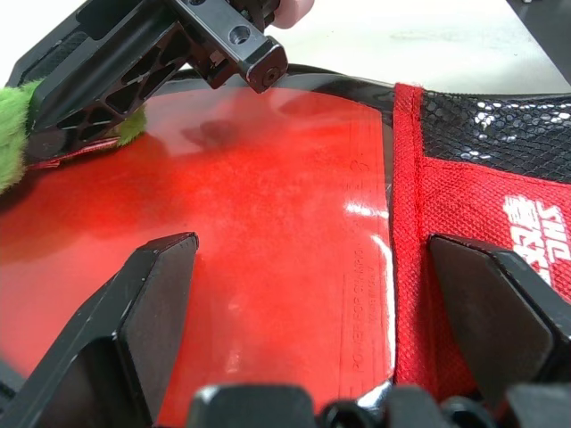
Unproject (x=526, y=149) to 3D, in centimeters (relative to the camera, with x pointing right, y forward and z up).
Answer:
(9.1, 13.1, 2.5)

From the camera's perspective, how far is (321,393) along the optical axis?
0.289 ft

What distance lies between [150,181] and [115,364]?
0.086 metres

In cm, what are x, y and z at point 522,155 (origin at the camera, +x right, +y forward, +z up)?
(8.8, 12.9, 2.2)

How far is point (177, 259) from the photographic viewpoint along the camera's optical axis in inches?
3.54

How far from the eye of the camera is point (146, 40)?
0.116 m

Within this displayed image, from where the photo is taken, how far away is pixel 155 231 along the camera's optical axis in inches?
4.67

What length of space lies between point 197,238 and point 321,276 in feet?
0.135

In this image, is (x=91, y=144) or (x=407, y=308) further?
(x=91, y=144)

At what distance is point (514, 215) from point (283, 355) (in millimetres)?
82

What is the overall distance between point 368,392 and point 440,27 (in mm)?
236

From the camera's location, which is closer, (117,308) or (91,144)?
(117,308)

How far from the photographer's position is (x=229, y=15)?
110 millimetres

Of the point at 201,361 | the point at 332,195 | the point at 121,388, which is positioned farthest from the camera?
the point at 332,195

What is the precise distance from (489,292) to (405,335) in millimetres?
27

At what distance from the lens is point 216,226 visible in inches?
4.72

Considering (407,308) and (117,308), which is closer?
(117,308)

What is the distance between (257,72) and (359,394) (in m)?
0.098

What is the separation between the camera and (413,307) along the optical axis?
9.6 cm

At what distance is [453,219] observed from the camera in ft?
0.366

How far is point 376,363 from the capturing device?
0.092m

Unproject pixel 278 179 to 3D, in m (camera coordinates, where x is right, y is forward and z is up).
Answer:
(-0.002, 0.129, 0.013)

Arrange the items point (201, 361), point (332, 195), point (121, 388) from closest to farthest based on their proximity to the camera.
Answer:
point (121, 388) → point (201, 361) → point (332, 195)
